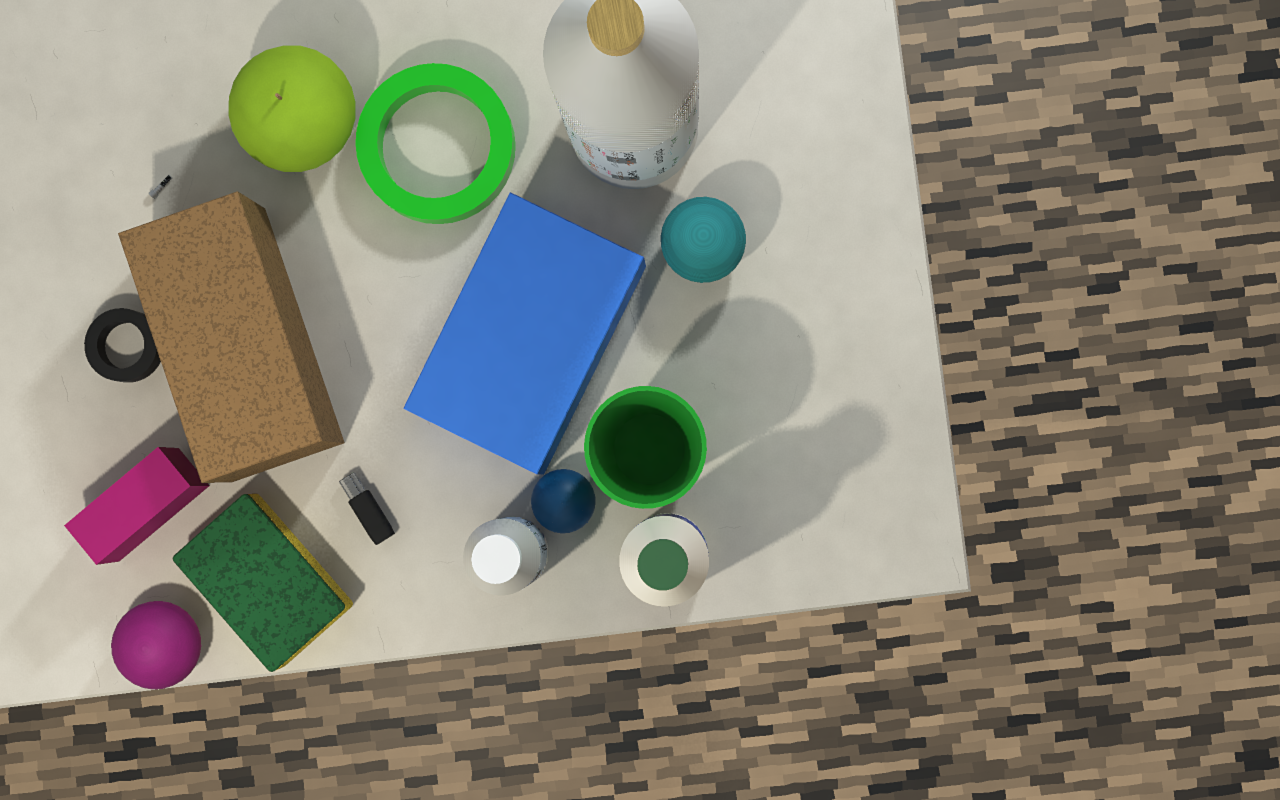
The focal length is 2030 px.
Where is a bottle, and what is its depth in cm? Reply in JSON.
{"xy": [664, 560], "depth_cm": 119.4}
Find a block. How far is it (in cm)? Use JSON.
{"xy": [136, 505], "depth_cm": 132.3}
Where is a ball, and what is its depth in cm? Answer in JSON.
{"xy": [156, 645], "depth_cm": 131.5}
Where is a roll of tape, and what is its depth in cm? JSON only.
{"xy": [99, 352], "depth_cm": 136.6}
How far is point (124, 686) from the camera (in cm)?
137.2
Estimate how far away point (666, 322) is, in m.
1.37
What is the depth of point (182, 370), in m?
1.29
